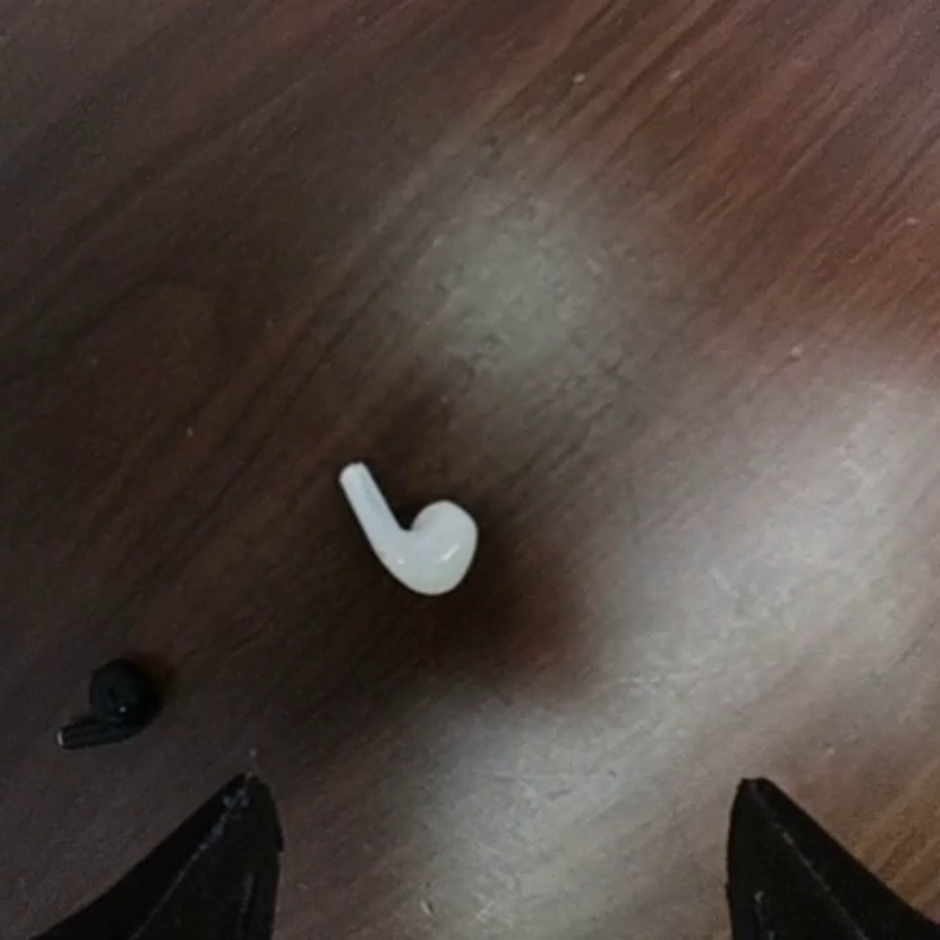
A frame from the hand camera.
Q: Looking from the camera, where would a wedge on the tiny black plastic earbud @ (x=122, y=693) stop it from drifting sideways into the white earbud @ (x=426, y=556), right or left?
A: right
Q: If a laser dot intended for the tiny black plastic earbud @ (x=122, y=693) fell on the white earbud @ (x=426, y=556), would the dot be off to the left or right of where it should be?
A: right
